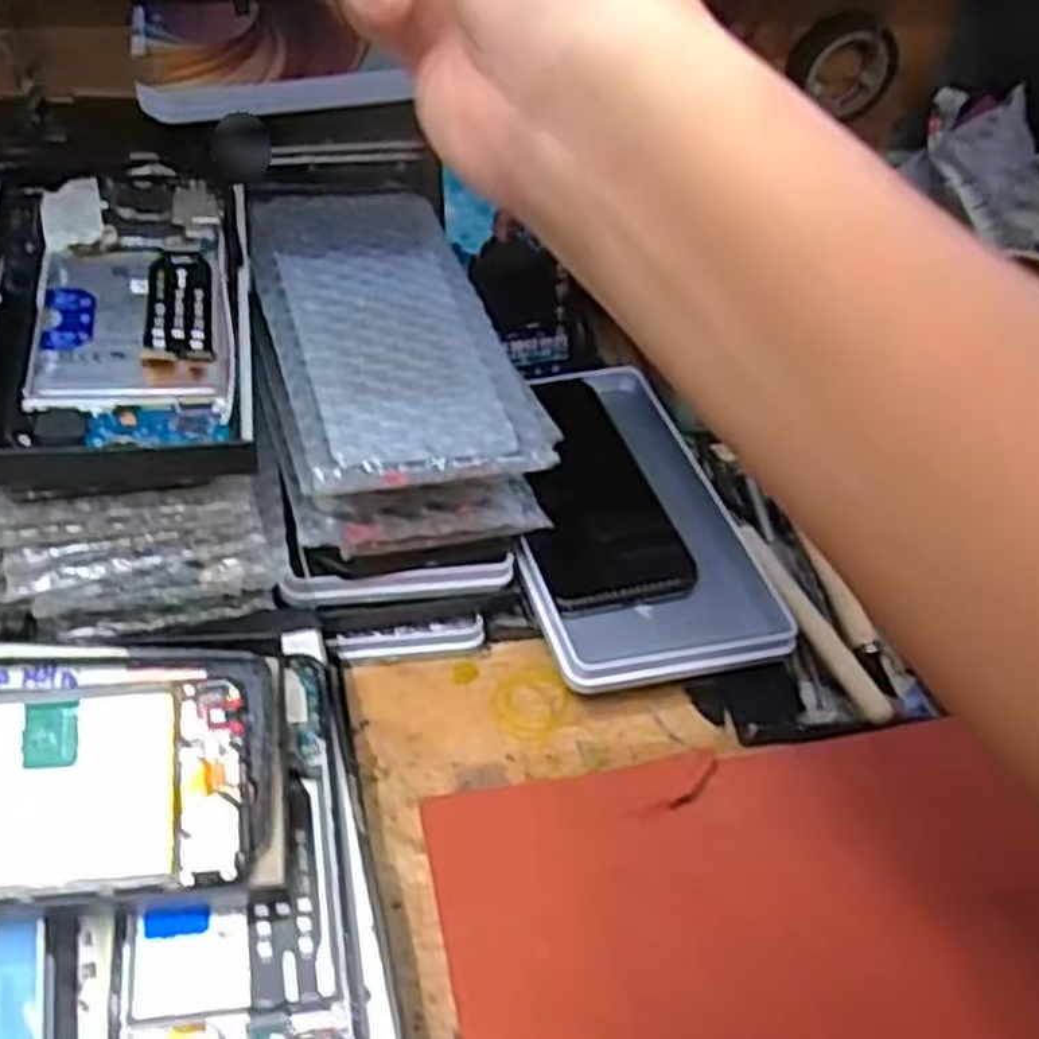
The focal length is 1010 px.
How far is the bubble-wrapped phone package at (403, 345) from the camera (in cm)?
41.7
